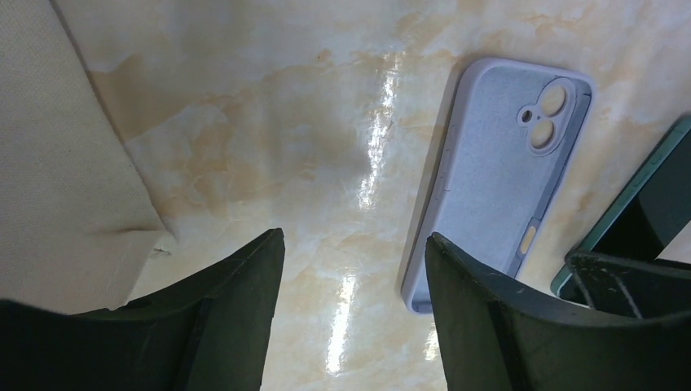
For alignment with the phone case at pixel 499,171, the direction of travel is right.
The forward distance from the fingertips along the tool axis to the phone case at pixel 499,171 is 5 cm.
